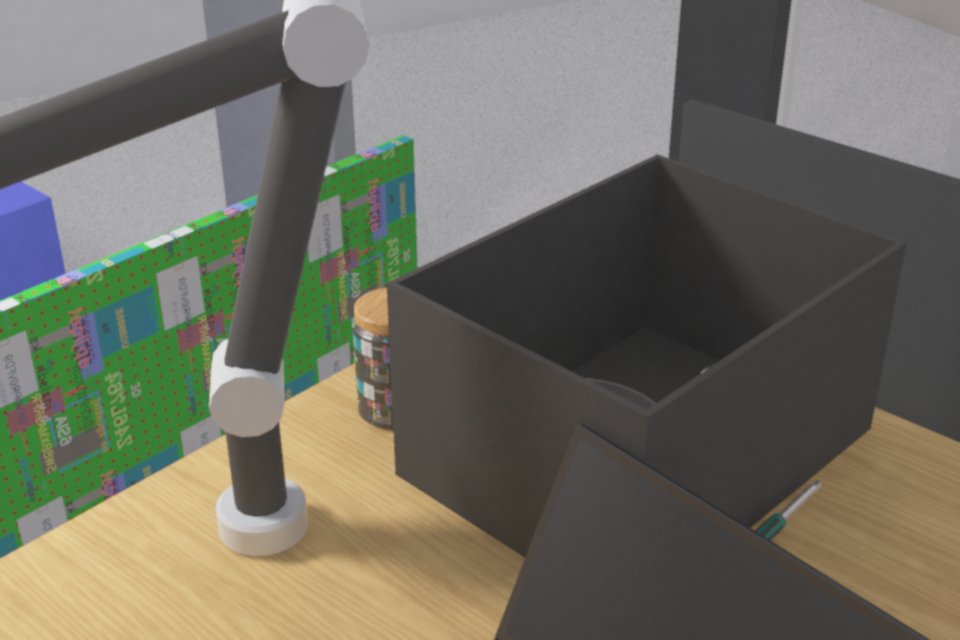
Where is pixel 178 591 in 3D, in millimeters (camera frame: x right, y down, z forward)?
(-267, 241, 1135)

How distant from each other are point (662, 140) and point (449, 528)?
3.01 metres

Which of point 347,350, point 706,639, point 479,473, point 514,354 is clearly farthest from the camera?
point 347,350

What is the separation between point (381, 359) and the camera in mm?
1290

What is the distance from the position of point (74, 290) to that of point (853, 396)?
32.91 inches

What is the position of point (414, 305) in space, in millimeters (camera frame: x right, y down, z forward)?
(-59, -13, 1144)

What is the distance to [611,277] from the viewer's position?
4.652 ft

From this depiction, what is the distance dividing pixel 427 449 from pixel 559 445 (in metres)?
0.19

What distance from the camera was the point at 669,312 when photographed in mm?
1474

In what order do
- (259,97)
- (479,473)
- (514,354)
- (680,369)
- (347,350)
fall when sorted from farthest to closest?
(259,97) → (347,350) → (680,369) → (479,473) → (514,354)

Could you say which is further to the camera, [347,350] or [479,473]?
[347,350]

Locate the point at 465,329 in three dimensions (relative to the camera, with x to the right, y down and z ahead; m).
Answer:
(-0.013, 0.008, 1.104)

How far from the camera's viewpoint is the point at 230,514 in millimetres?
1171

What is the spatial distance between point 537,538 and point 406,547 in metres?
0.18

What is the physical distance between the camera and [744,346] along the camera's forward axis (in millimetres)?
1069

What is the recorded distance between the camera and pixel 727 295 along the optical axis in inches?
55.20

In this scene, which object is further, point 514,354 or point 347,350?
point 347,350

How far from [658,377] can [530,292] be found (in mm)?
200

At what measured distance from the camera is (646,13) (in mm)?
5148

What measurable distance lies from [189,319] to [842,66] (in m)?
3.61

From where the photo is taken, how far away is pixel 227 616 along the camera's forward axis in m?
1.11

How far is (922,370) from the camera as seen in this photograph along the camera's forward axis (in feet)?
5.61
